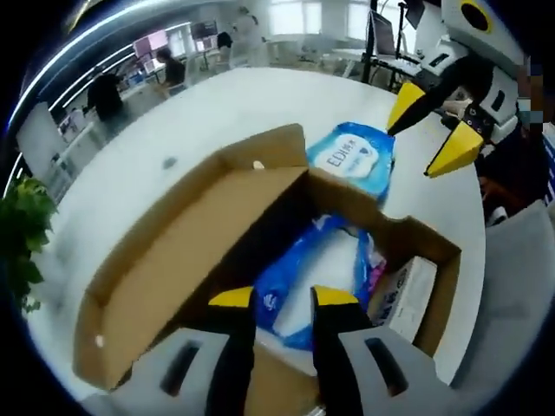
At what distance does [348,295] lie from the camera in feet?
0.28

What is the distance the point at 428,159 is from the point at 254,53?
369.0 cm

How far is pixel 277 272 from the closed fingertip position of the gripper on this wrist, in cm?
1.4

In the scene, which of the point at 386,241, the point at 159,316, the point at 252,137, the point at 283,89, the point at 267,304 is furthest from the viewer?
the point at 283,89

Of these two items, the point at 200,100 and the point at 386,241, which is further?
the point at 200,100

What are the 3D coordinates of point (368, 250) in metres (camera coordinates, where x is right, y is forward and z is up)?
(0.072, 0.141, -0.038)

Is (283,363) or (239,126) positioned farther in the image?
(239,126)

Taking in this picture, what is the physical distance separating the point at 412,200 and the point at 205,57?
3.89 m

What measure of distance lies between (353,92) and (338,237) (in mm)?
524

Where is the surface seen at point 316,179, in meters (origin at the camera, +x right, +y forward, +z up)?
(0.027, 0.147, 0.022)

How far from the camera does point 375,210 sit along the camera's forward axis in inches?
5.10

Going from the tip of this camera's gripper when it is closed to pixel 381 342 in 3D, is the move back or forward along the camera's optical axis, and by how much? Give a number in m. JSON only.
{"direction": "back", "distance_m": 0.076}

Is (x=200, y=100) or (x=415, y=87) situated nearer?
(x=415, y=87)

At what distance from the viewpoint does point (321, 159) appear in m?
0.23

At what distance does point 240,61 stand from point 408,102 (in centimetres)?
348.0

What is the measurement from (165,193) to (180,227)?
2.06 inches

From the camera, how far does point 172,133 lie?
39.3cm

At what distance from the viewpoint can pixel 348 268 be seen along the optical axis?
0.16 metres

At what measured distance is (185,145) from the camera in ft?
1.14

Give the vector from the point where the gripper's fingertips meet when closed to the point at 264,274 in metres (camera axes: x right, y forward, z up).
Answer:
(-0.013, 0.014, -0.003)

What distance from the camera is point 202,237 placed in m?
0.14

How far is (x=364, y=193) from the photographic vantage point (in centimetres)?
12.7

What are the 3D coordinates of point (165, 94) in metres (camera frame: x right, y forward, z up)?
(-1.509, 1.628, 1.427)

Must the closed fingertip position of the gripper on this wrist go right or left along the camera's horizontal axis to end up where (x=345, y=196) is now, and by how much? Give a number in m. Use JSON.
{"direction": "right", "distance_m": 0.051}

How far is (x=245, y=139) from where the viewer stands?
0.646 ft

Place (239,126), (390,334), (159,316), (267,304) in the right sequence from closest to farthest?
(390,334) → (159,316) → (267,304) → (239,126)

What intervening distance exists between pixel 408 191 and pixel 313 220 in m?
0.18
